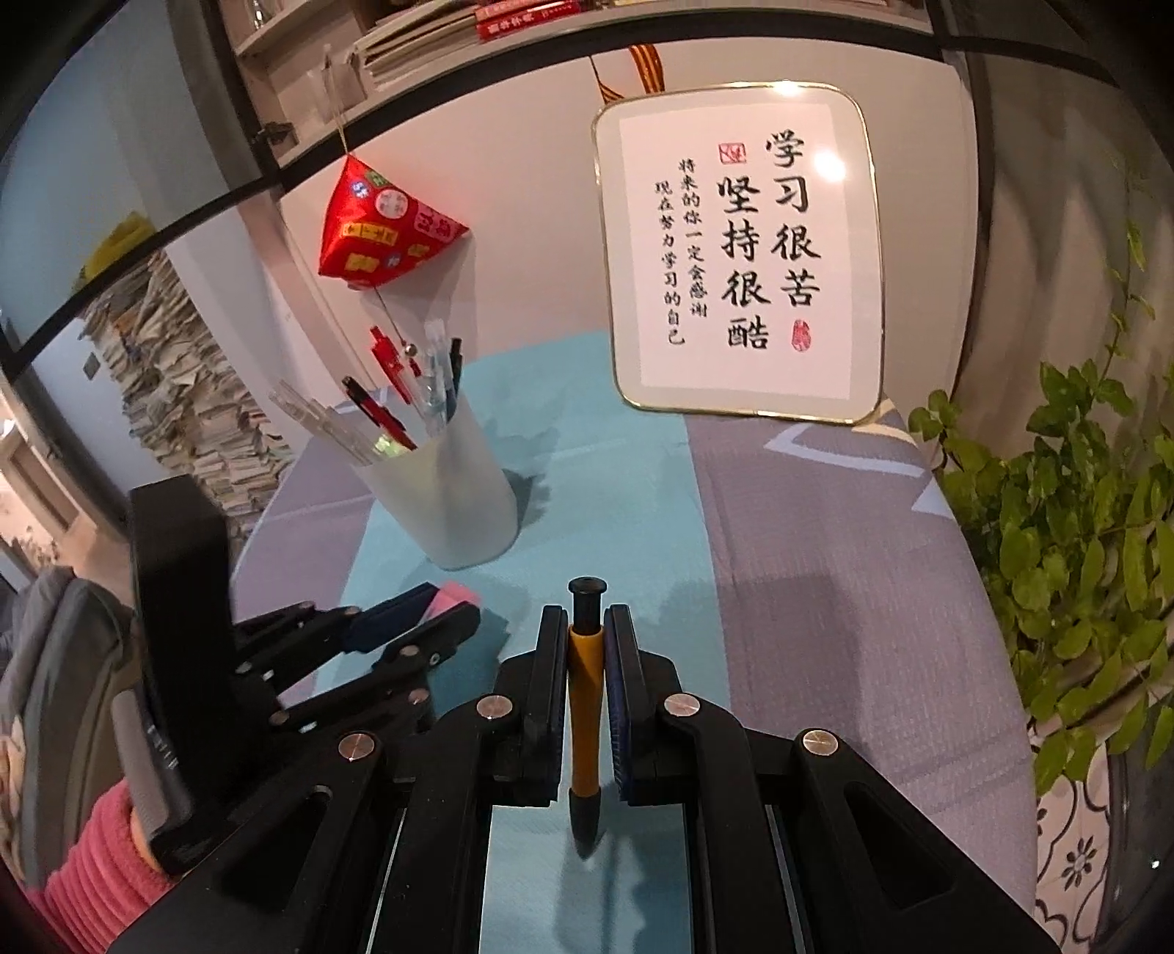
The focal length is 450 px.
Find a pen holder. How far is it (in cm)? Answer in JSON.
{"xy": [446, 492], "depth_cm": 23.2}
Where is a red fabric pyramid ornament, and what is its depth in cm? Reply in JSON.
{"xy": [376, 233], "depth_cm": 43.4}
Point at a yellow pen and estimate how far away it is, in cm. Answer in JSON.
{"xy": [585, 657], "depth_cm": 11.2}
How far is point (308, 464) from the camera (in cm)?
42.9
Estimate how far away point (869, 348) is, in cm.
23.7
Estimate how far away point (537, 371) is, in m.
0.413
